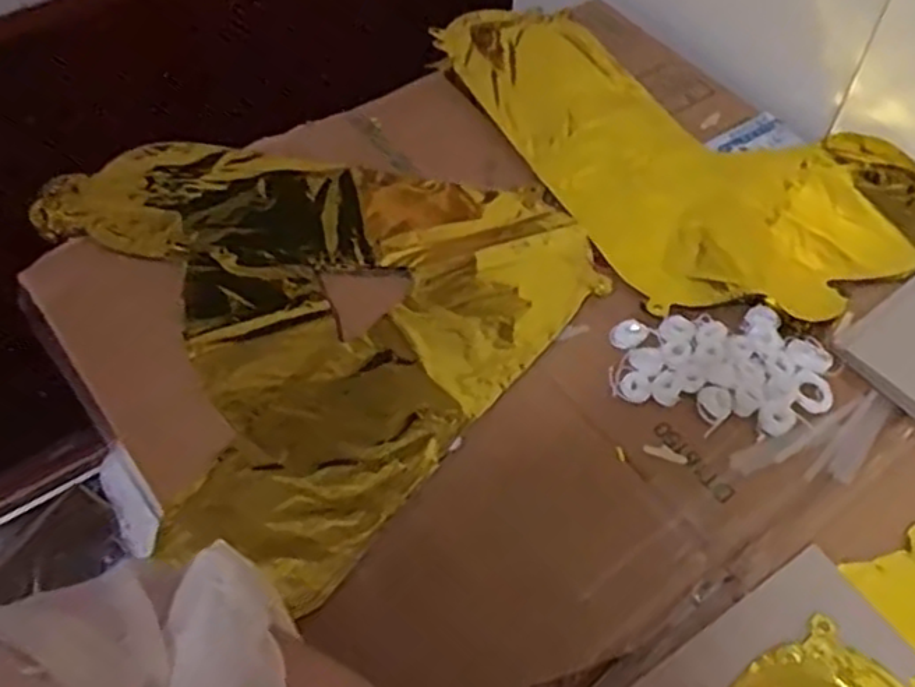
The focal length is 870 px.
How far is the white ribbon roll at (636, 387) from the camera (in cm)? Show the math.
Opposite edges: (617, 387), (651, 387)
Real size ≈ 2.2 cm
Size in pixels = 651 - 617 = 34 px
Depth = focal length · real size / size in pixels = 870 · 2.2 / 34 = 56.3 cm
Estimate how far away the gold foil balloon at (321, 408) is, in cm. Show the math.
Opposite edges: (40, 233), (585, 233)
Real size ≈ 38.3 cm
Size in pixels = 585 - 40 = 545 px
Depth = focal length · real size / size in pixels = 870 · 38.3 / 545 = 61.1 cm
